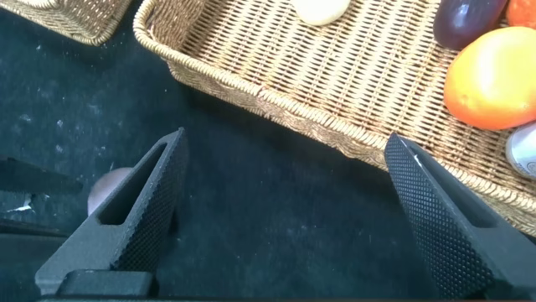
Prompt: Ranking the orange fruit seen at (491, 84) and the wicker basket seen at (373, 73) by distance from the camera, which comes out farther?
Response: The wicker basket

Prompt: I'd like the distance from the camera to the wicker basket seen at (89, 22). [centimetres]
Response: 29.2 centimeters

